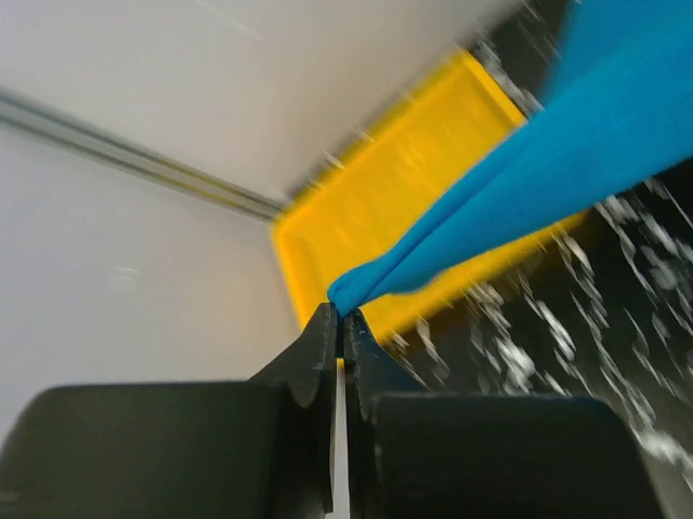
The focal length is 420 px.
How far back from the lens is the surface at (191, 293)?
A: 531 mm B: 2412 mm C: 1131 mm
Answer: A
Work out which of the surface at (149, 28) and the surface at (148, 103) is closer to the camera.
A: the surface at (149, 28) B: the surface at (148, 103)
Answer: A
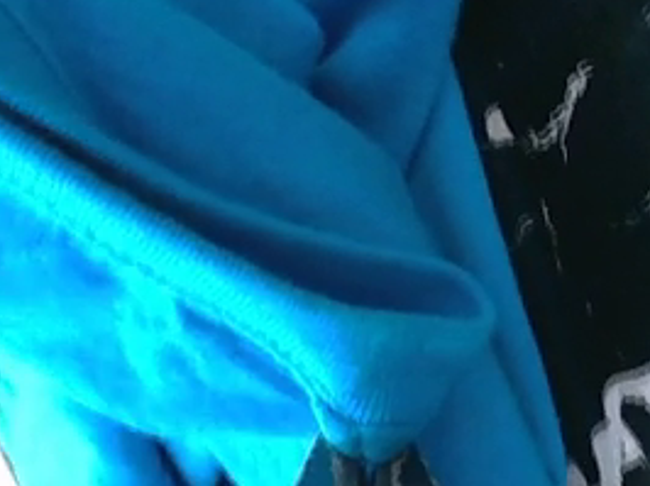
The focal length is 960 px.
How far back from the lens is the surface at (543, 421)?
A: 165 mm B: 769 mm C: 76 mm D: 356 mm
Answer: A
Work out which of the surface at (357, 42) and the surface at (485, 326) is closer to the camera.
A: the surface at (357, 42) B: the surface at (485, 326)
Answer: B
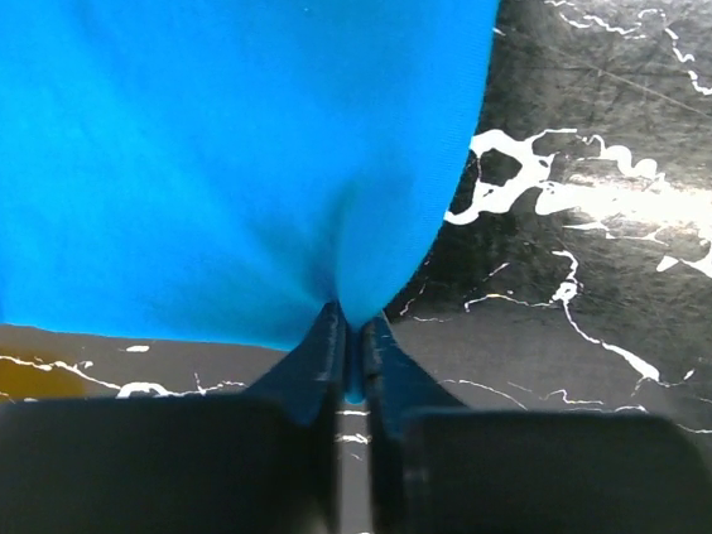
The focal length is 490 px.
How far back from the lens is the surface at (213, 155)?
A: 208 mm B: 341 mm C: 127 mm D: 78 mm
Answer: C
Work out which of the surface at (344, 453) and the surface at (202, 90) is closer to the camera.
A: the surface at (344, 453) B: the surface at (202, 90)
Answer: B
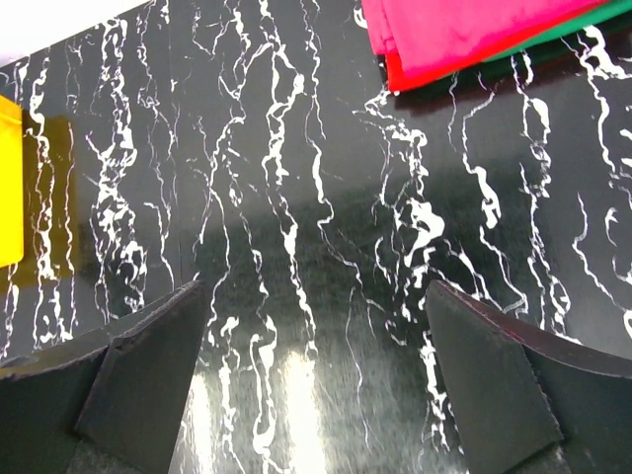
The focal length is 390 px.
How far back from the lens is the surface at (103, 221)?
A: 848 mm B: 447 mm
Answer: B
